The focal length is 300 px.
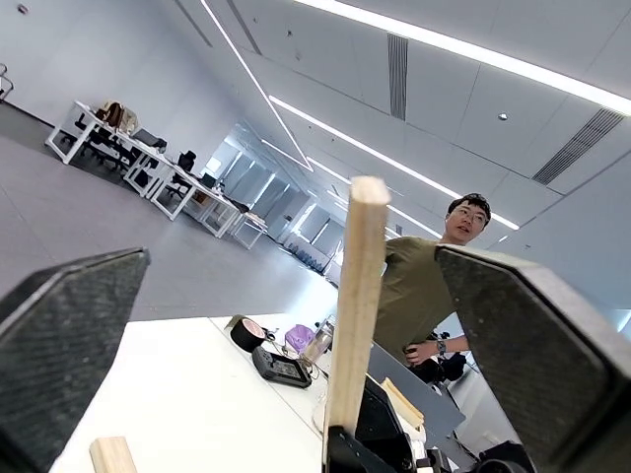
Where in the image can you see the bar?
(354, 306)

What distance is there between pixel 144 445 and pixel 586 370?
1.666 ft

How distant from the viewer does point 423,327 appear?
4.215 ft

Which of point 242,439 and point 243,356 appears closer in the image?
point 242,439

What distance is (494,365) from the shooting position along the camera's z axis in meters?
0.07

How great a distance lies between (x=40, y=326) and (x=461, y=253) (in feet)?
0.31

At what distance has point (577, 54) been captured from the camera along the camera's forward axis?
5.644ft

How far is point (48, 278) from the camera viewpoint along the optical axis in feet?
0.19

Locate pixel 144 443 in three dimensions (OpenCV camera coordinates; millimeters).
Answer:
(-229, 260, 401)

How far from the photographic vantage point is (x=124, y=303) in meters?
0.08

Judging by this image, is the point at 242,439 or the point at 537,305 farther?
the point at 242,439

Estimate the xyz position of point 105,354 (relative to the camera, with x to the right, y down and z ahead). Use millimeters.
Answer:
(-51, 25, 72)

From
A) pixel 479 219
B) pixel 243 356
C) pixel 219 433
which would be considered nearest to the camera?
pixel 219 433

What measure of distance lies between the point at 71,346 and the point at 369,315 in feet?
0.30

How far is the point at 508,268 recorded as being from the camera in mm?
64

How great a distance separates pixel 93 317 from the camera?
67 millimetres

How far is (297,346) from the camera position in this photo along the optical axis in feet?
3.41

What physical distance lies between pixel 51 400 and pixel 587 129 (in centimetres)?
303.2
